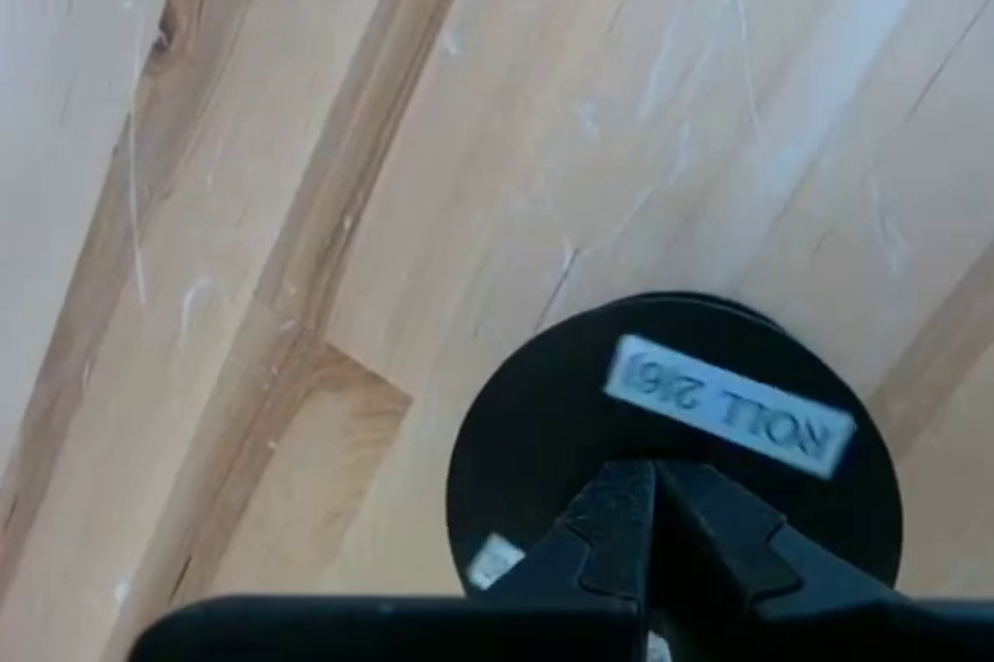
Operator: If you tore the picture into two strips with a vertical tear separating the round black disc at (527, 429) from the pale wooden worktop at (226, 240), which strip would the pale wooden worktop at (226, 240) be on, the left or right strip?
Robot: left
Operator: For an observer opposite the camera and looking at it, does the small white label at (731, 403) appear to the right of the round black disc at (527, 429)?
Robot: no
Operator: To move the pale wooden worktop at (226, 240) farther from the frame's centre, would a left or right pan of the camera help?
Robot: right
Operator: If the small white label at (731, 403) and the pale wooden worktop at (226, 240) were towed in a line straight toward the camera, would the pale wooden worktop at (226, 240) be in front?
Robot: no
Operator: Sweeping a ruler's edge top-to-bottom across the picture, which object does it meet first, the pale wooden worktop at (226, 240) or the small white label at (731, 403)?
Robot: the pale wooden worktop
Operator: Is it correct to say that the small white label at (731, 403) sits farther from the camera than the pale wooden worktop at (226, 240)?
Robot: no
